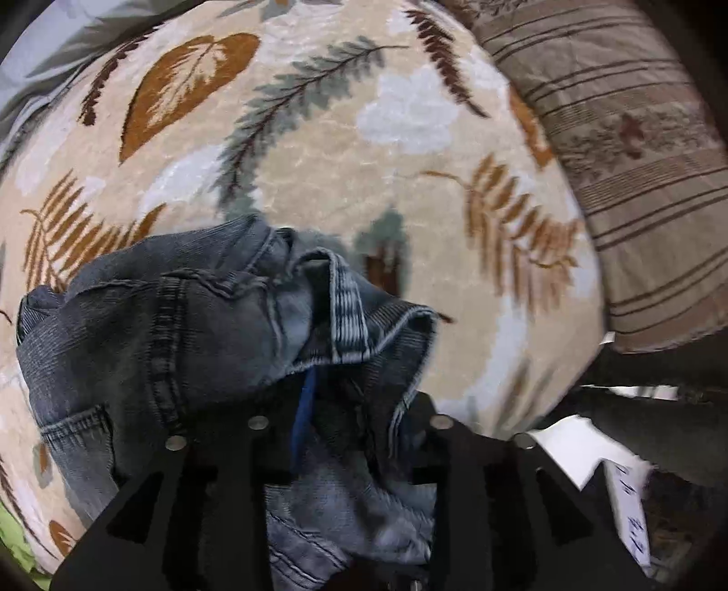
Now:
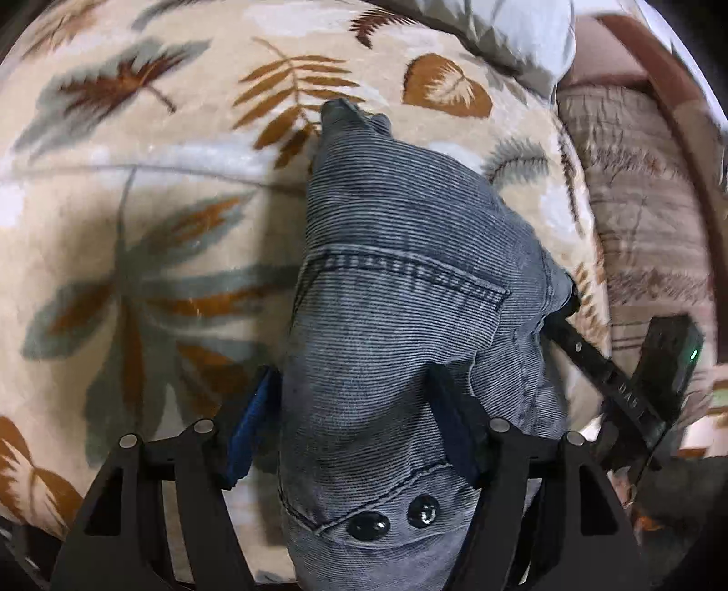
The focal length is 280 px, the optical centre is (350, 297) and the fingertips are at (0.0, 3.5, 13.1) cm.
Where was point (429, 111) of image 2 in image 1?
[150, 143]
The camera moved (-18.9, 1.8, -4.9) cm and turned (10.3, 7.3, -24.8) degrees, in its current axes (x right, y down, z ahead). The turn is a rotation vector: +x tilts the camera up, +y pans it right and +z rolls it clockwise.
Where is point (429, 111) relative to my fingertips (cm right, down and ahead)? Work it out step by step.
In image 1: (150, 143)
Lens distortion: too large to triangulate
Depth ≈ 20.6 cm
Right of the camera ≈ 7.2 cm
Down from the camera ≈ -16.9 cm
From the fingertips = (right, down, depth) - fingertips = (7.2, -16.9, 20.6) - (0.0, 3.5, 13.1) = (7.2, -20.4, 7.5) cm
Would the fingertips close on that exact spot? no
